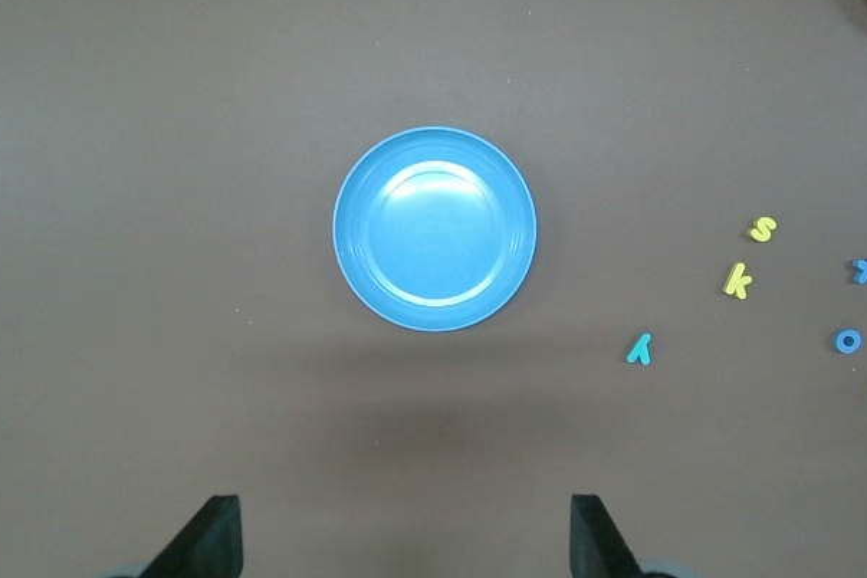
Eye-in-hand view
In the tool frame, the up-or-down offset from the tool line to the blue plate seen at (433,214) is 11 centimetres up.
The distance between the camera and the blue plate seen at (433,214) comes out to 56 centimetres.
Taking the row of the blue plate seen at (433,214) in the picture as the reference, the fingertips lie below it.
